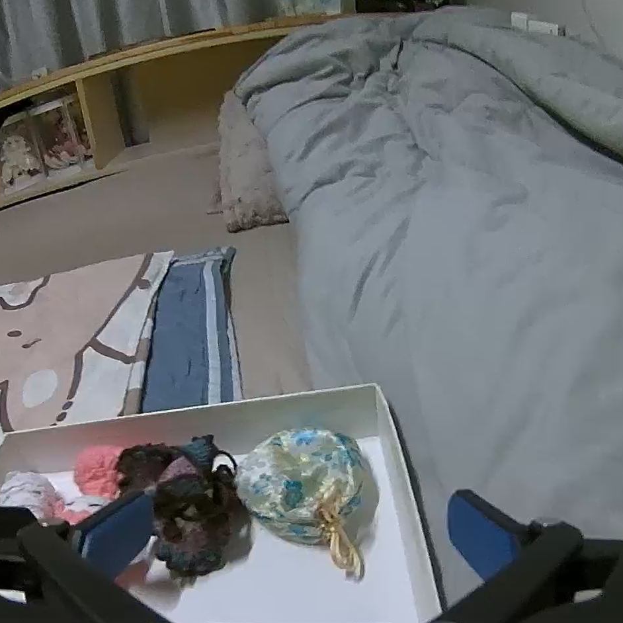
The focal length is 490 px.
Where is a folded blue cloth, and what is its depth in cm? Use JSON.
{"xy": [192, 338], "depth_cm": 51.7}
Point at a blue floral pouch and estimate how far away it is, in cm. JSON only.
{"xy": [307, 484], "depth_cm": 30.8}
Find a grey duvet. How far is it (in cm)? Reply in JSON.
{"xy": [526, 233], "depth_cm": 31.5}
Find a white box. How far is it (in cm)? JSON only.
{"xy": [416, 550], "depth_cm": 25.3}
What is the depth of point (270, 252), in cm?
70.6
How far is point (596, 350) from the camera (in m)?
0.219
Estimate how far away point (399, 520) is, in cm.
30.6
